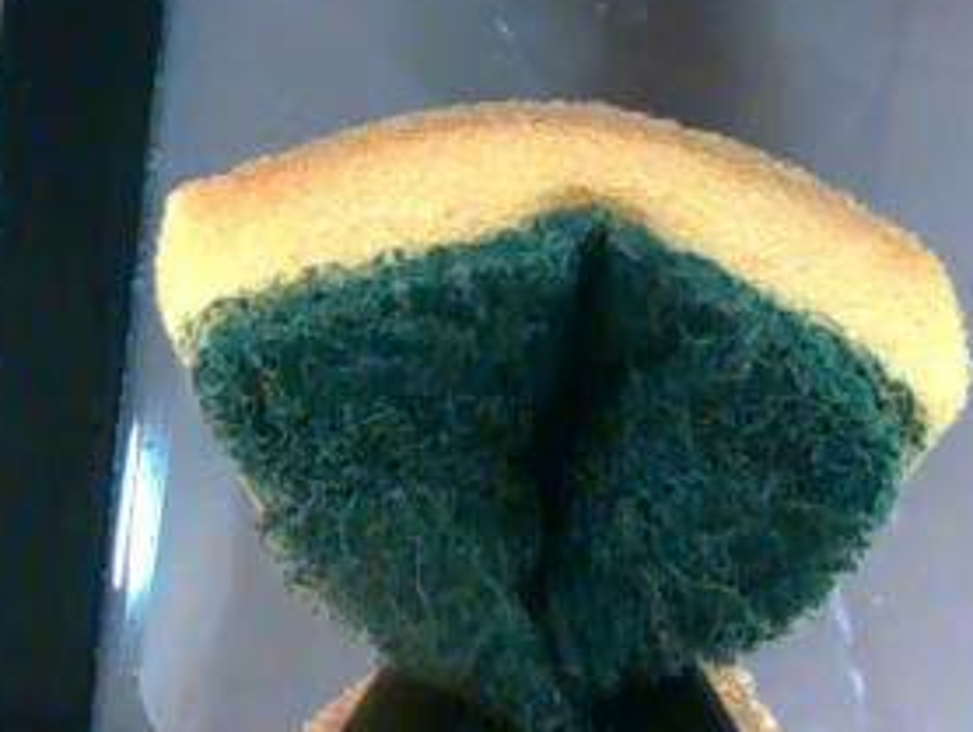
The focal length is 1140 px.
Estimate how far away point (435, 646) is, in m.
0.072
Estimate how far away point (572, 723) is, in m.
0.073
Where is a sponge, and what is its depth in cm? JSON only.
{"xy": [579, 355], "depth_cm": 7.7}
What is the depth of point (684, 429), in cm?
7.5
